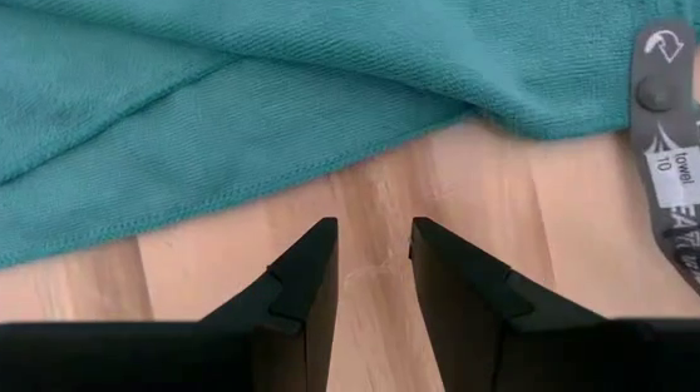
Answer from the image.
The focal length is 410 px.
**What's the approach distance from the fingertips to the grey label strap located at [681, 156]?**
Roughly 0.017 m.

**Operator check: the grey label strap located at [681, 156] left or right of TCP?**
That's right.

